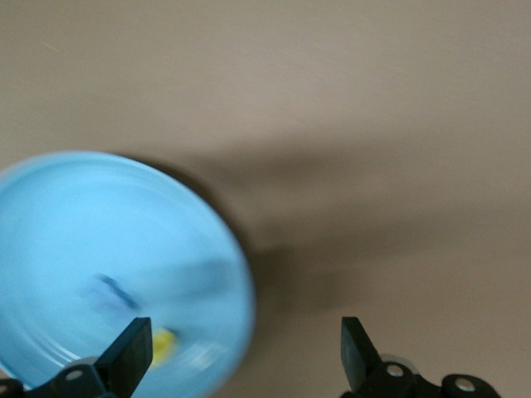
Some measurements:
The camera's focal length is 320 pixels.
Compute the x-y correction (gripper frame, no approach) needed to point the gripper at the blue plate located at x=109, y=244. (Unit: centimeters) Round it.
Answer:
Shift 10 cm left and 3 cm up.
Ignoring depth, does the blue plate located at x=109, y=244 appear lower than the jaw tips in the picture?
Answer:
No.
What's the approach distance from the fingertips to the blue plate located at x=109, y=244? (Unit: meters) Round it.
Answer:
0.06 m in the pointing direction.
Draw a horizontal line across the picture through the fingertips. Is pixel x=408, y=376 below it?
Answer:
Yes.
